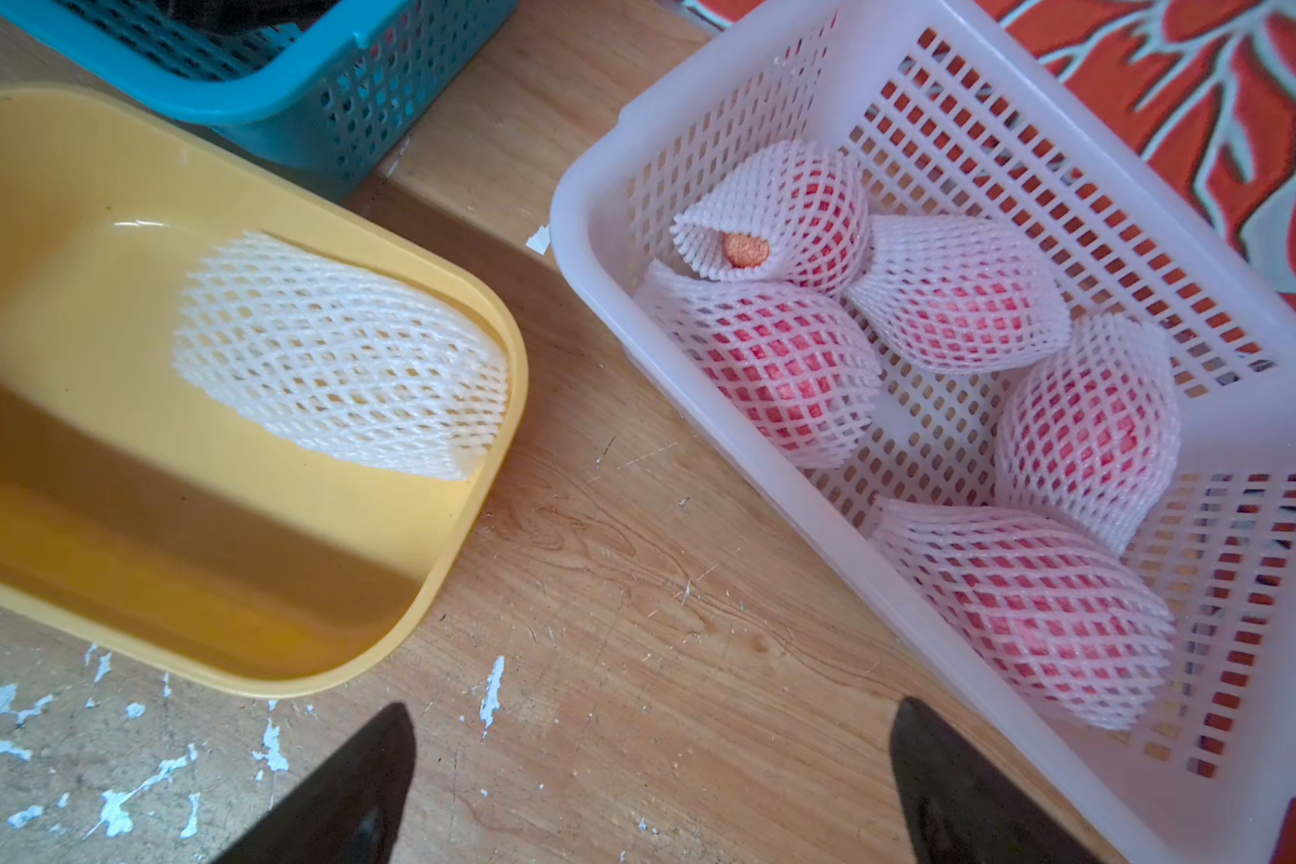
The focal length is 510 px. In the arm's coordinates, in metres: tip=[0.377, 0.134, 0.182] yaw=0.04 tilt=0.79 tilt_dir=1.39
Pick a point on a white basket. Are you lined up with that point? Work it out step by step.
White basket: at (737, 62)
Spot straight below the gripper: (588, 654)
Gap right in the image ≈ 0.050 m
Gap up in the image ≈ 0.242 m
Image right, in the arm's axes = (cos(yaw), sin(yaw)) = (cos(0.04), sin(0.04)) = (0.999, 0.040)
Image up, in the arm's axes = (-sin(yaw), cos(yaw)) = (-0.040, 0.999)
Move = gap right * image right + gap up * image up = 0.050 * (0.999, 0.040) + 0.242 * (-0.040, 0.999) = (0.040, 0.244) m
Target = tip + move = (0.377, 0.134) + (0.040, 0.244) = (0.417, 0.378) m
Distance to move = sqrt(0.040^2 + 0.244^2) = 0.247 m
Lined up (within 0.02 m)? 0.247 >= 0.02, so no
